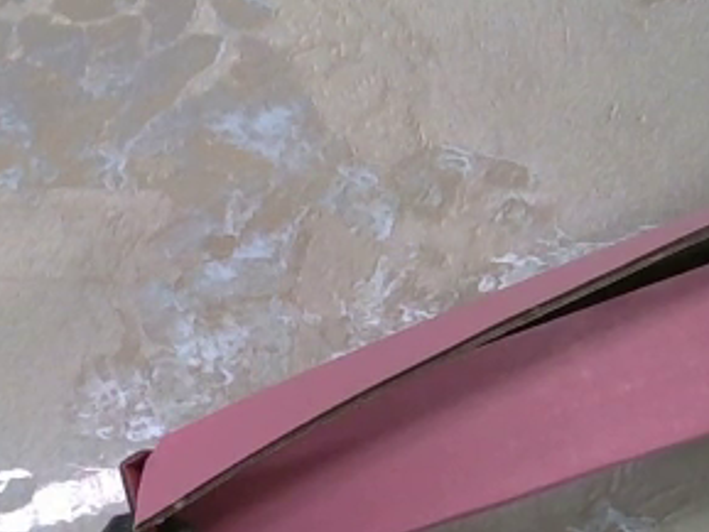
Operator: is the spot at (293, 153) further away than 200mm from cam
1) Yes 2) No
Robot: 1
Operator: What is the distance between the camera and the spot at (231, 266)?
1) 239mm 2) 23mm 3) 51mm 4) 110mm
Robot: 1
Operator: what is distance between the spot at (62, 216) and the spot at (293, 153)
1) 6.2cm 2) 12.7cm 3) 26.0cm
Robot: 1
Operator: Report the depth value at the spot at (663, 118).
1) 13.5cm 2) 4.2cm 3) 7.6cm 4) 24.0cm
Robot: 4
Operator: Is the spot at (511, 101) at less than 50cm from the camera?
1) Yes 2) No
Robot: 1
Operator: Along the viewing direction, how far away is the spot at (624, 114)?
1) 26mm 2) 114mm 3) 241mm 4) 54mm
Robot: 3
